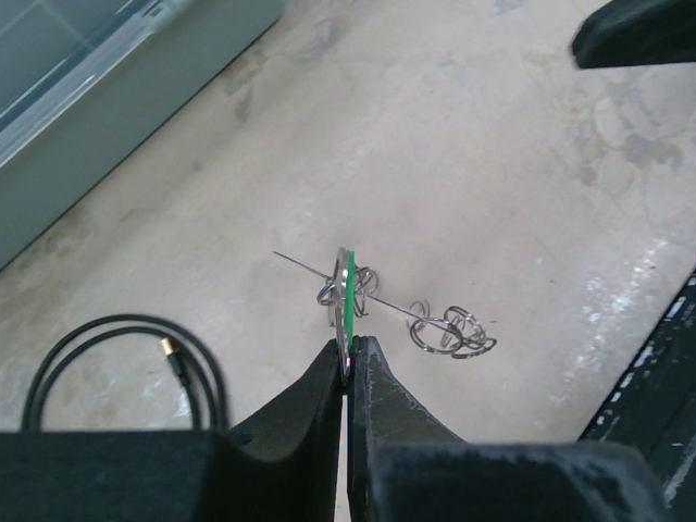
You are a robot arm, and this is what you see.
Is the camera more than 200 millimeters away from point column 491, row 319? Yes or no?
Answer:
Yes
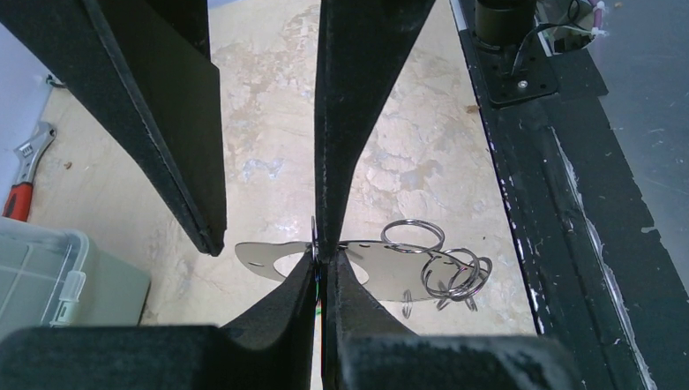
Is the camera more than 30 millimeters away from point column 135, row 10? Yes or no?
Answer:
Yes
